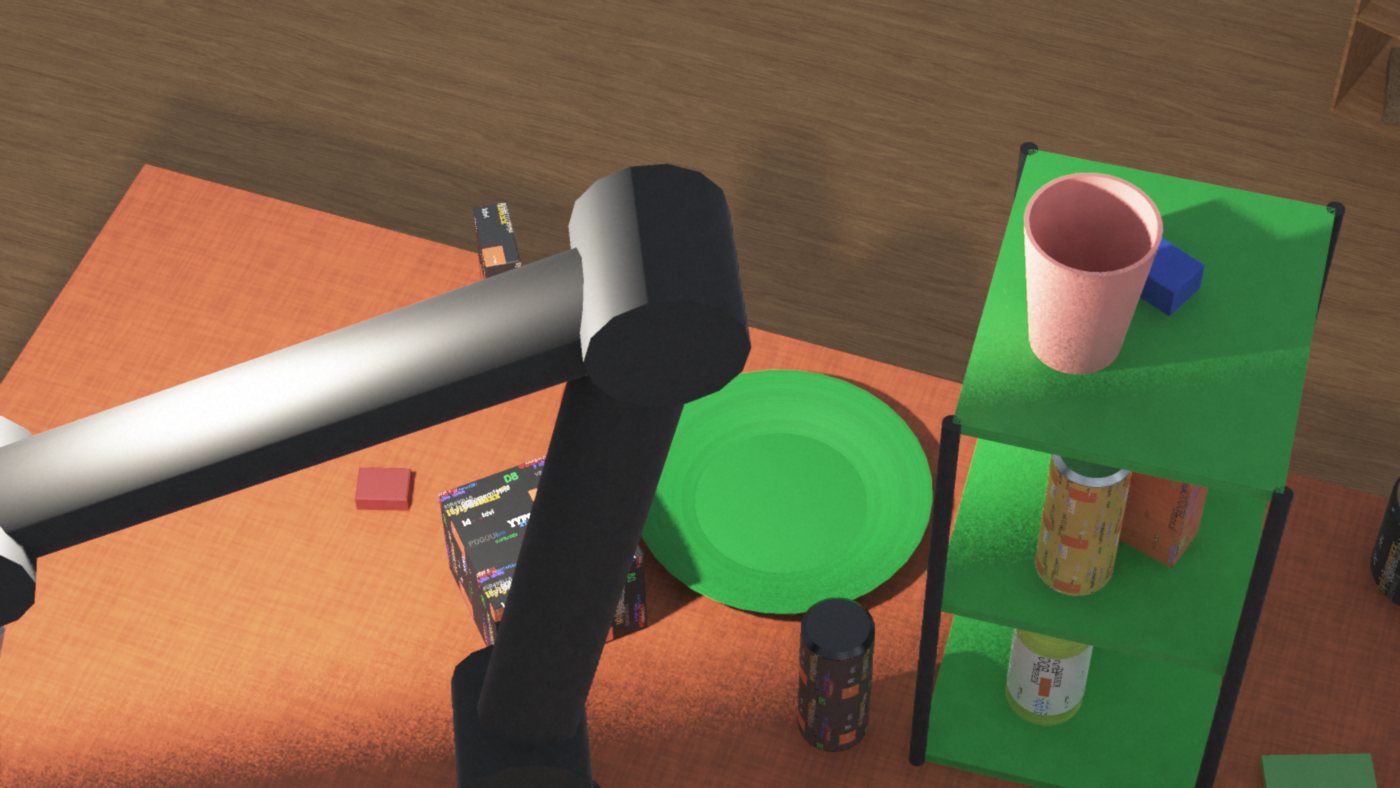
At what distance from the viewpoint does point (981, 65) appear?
3667 mm

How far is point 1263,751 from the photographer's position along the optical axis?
200.3 centimetres

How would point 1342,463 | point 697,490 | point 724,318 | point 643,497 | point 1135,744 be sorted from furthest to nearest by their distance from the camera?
1. point 1342,463
2. point 697,490
3. point 1135,744
4. point 643,497
5. point 724,318

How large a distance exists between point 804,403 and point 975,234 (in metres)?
1.334

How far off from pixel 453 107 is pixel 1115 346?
2.058 meters

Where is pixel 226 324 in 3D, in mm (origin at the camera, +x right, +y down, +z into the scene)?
(-396, -58, 2265)

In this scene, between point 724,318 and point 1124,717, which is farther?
point 1124,717

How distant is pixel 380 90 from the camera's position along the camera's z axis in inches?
143.69

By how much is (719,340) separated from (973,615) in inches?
18.34

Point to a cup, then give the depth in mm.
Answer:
(1089, 240), 1694 mm

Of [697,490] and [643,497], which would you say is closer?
[643,497]

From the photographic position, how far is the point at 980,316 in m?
3.396

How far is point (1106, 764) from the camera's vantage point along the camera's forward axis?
1.986 m

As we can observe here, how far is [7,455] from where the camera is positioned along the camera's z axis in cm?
155.8

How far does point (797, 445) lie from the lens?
2.176 metres

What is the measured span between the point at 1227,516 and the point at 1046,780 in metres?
0.249

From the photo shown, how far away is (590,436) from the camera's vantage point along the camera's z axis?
1.534 meters

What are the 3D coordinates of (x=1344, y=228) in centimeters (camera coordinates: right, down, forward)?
(82.9, -21.3, 348.0)

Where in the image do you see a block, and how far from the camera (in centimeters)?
(383, 488), 213.9 centimeters
